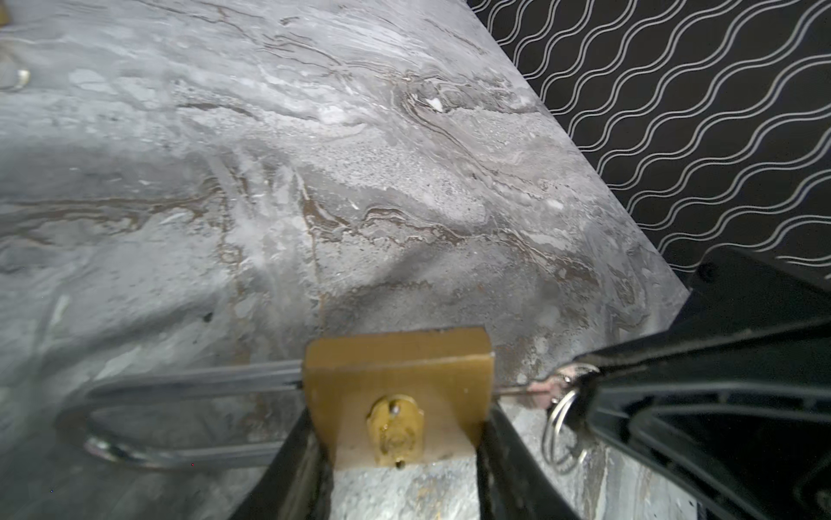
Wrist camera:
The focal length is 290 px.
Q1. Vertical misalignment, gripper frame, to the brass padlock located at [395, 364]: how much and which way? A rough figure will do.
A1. up: 0.03 m

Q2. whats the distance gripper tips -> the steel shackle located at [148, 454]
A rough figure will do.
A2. about 0.09 m

